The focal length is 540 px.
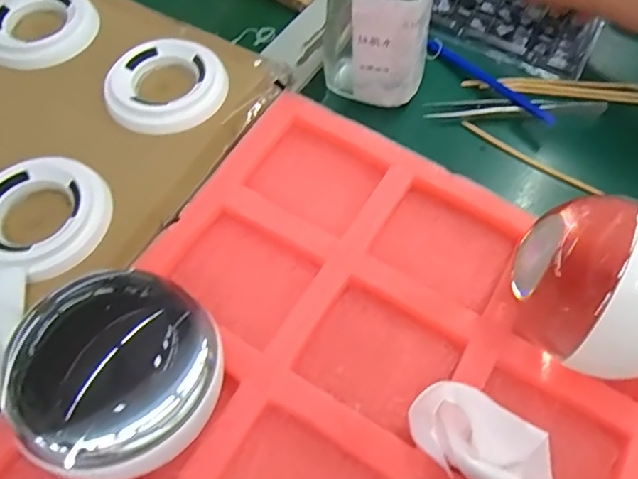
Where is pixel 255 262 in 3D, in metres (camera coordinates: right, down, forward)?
(-0.032, 0.011, 0.276)

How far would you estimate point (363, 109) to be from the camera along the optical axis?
35.3cm

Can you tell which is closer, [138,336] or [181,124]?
[138,336]

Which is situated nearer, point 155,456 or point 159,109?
point 155,456

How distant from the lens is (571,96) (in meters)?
0.353

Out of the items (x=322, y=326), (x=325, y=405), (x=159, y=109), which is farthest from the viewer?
(x=159, y=109)

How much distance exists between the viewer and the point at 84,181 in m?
0.295

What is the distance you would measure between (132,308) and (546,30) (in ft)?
1.093

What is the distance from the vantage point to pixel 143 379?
202 millimetres

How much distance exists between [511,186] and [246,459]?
0.218 metres

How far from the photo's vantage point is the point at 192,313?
0.221 meters

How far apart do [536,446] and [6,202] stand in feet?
0.944

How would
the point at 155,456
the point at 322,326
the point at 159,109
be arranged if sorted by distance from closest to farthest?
the point at 155,456 < the point at 322,326 < the point at 159,109

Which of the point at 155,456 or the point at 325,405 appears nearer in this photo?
the point at 155,456

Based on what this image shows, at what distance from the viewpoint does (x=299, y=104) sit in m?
0.311

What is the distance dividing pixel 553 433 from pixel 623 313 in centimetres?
7.3

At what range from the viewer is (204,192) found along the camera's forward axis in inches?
11.47

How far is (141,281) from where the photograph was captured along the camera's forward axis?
21.8 centimetres

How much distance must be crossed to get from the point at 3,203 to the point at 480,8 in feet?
1.087

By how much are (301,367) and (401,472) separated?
0.061 meters

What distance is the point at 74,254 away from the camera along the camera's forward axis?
279 mm

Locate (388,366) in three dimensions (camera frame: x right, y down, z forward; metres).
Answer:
(0.033, 0.059, 0.256)

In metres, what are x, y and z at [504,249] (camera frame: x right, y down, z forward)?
(0.099, 0.005, 0.283)
